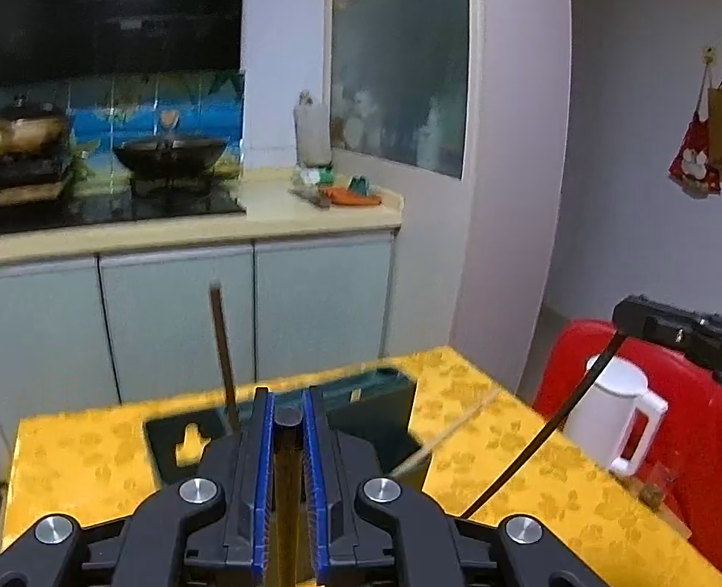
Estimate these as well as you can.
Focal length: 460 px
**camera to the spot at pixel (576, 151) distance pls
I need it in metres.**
I'd say 2.095 metres.

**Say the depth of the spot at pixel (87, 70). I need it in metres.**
1.048 metres or so.

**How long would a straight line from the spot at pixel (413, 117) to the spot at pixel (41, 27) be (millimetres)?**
They're about 1103 millimetres apart.

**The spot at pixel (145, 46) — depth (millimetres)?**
The spot at pixel (145, 46) sits about 1104 millimetres away.

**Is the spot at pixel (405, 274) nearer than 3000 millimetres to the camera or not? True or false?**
true

